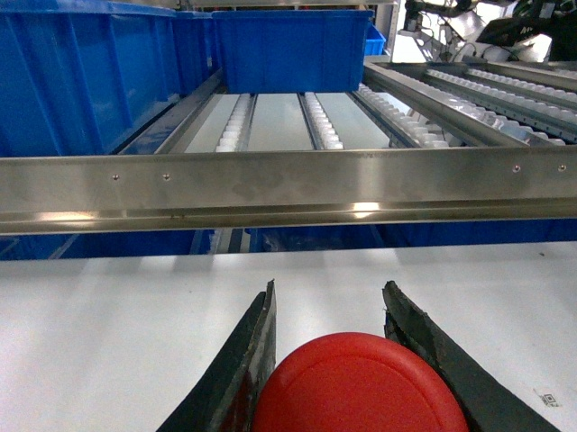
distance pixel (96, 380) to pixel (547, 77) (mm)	1266
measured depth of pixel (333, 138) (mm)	544
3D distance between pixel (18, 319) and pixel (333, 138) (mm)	476
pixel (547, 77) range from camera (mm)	1026
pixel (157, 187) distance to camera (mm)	417
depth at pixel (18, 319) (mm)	445
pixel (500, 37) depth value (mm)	1683
